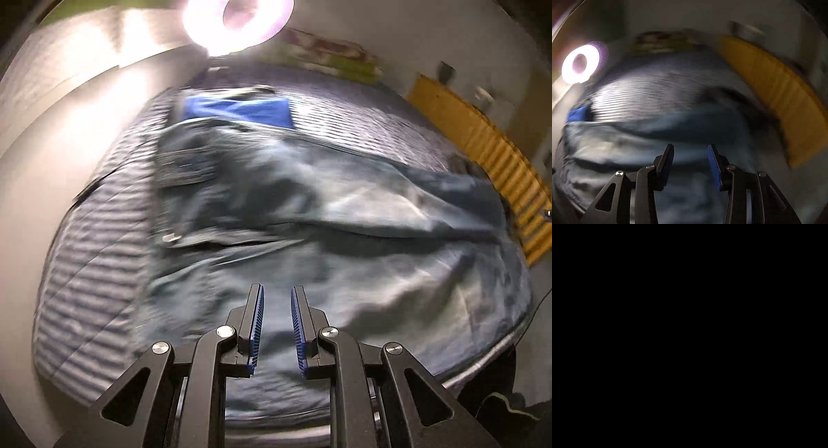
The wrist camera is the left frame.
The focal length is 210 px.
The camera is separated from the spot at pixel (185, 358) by 0.065 metres.
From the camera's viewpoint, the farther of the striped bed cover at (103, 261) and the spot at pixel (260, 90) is the spot at pixel (260, 90).
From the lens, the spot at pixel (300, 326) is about 0.085 metres away.
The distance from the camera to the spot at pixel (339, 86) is 0.848 metres.
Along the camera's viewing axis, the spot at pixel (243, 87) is 0.671 metres out.
